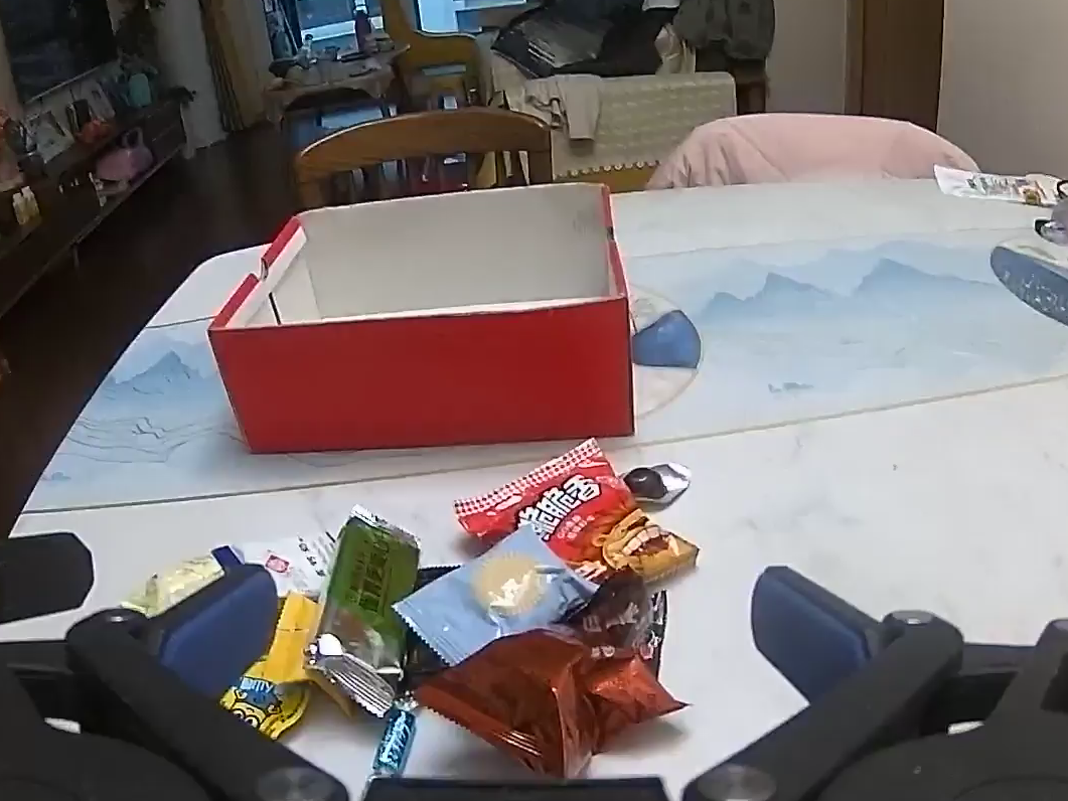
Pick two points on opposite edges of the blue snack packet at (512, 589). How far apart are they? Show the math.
Real span: about 7.6 cm
Edges: (425, 642), (561, 560)
Span in the image = sqrt((561 - 425)^2 + (642 - 560)^2) = 159 px
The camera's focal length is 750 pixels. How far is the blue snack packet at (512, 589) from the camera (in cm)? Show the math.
Depth = focal length * real span / span in the image = 750 * 7.6 / 159 = 35.8 cm
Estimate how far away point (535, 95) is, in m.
2.056
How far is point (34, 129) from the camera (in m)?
2.956
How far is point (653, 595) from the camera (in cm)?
39.0
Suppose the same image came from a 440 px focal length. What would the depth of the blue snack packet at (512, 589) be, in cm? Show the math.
Depth = focal length * real span / span in the image = 440 * 7.6 / 159 = 21.0 cm
